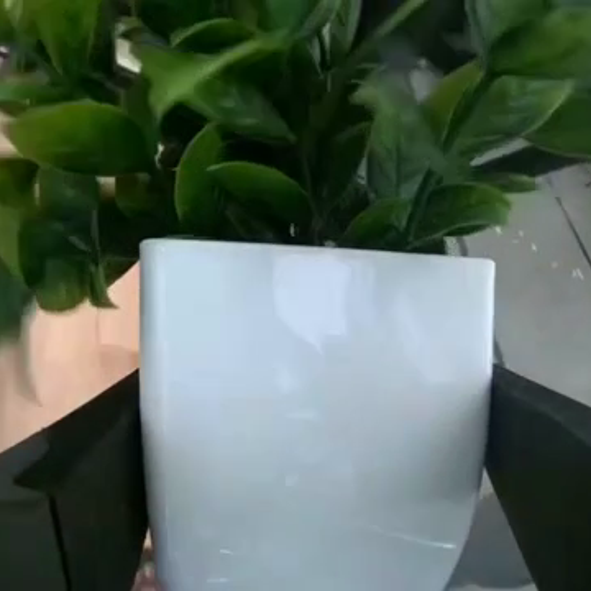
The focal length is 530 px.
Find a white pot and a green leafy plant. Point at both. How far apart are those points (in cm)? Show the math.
White pot: at (317, 345), depth ≈ 8.0 cm
Green leafy plant: at (120, 137), depth ≈ 9.1 cm
Difference across the image ≈ 4.8 cm
Depth difference = 9.1 - 8.0 = 1.1 cm
Distance = sqrt(difference across the image^2 + depth difference^2) = sqrt(4.8^2 + 1.1^2) = 4.9 cm
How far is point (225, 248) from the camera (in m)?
0.078
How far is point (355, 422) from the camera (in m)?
0.082
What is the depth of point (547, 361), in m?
2.902
